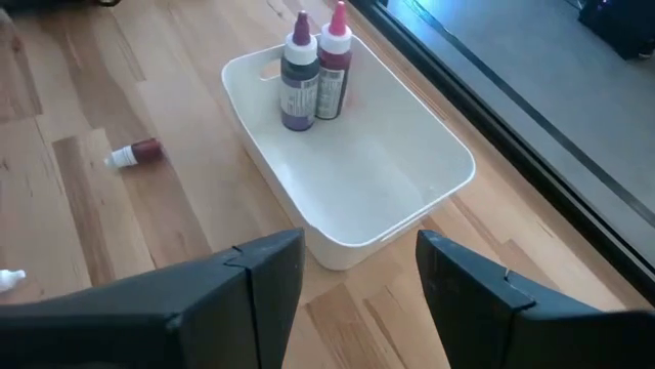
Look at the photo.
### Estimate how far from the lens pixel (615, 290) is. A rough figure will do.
30 cm

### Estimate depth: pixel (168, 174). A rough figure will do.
31 cm

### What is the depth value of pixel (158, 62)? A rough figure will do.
38 cm

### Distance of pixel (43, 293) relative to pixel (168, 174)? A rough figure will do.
13 cm

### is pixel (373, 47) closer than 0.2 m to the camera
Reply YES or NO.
NO

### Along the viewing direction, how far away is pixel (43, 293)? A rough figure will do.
24 cm

